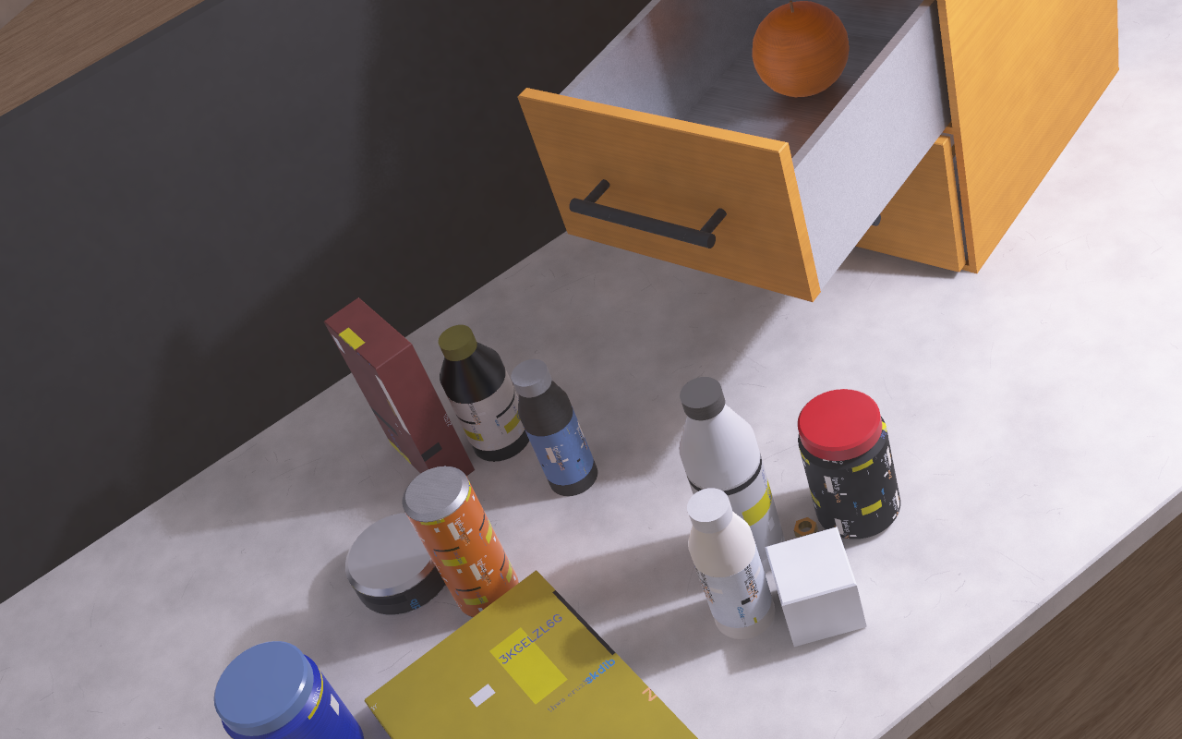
Prompt: i need the depth for the can located at (392, 567)
Use cm. Round it. Digits only.
Response: 119

Prompt: Distance of the bottle located at (481, 395) from the lens? Use cm. Round it. Digits only.
Response: 124

Prompt: What distance is there between the bottle located at (481, 395) and the can located at (392, 567)? Use cm. Round it. Digits only.
Response: 16

